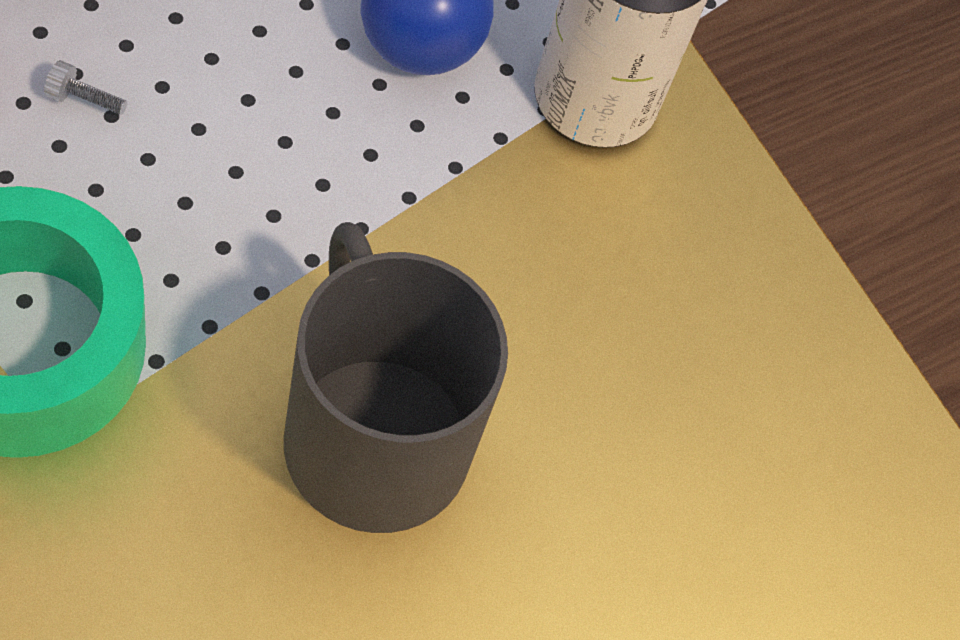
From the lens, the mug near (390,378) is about 82.7 cm away.
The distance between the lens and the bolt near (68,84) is 86.3 cm.
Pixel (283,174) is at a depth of 87.2 cm.
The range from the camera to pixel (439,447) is 71.7 cm.
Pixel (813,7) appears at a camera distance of 198.8 cm.
